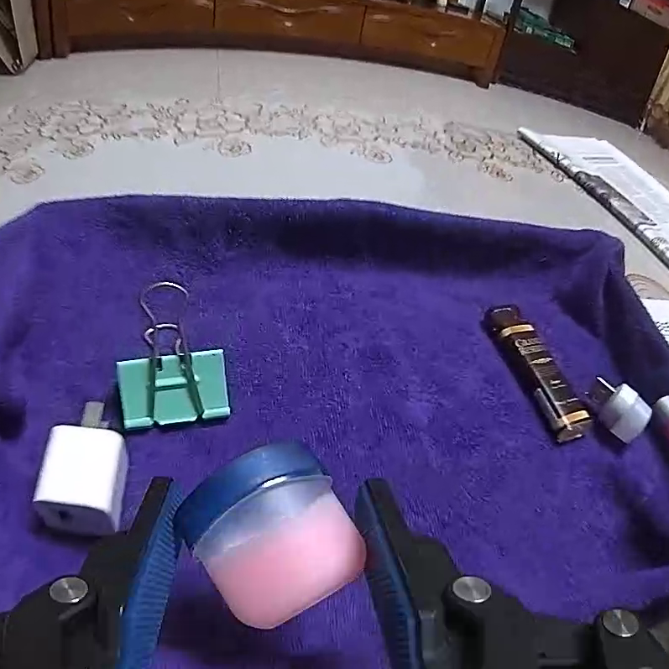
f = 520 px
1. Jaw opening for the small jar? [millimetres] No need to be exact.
32
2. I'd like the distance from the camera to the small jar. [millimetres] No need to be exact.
103
